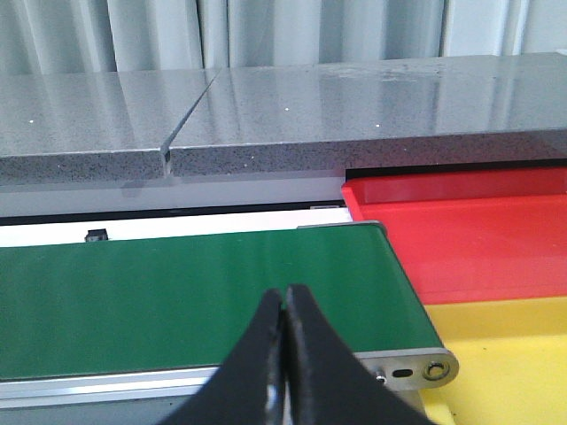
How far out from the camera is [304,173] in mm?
527

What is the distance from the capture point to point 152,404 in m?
0.248

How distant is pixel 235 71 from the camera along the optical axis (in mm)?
968

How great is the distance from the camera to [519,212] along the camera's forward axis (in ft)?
1.703

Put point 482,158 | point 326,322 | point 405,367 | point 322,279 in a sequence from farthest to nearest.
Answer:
point 482,158
point 322,279
point 405,367
point 326,322

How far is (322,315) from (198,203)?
1.540 ft

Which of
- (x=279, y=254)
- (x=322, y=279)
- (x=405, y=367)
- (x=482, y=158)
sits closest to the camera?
(x=405, y=367)

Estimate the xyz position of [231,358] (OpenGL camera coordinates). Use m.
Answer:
(-0.010, -0.029, -0.080)

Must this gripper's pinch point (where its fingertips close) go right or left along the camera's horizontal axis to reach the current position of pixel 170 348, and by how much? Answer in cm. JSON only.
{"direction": "left", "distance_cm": 6.9}

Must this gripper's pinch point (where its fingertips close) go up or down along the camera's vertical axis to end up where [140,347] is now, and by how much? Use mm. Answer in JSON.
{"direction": "down", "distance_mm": 53}

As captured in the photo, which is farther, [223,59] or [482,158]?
[223,59]

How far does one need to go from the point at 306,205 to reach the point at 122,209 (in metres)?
0.234

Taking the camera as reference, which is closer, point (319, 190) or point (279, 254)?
point (279, 254)

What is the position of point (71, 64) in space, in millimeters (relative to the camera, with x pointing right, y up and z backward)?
(-518, 335, -1054)

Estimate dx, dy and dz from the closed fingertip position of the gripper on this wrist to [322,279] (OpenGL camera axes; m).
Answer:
(0.024, -0.022, -0.191)

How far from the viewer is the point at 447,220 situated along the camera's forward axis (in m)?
0.509

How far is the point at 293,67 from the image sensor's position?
985mm

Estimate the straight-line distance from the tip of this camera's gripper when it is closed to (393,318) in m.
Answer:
0.169

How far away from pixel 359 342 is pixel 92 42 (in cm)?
100.8

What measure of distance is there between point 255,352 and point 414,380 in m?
0.195

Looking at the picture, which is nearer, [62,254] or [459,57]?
[62,254]

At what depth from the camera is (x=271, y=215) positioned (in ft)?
1.773

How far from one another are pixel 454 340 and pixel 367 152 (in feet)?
0.797

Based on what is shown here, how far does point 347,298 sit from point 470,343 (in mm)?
116

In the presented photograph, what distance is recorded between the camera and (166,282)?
0.312 m

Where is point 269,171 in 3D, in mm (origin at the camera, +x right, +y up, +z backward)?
(-20, 38, -518)

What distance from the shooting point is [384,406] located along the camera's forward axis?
0.209 feet
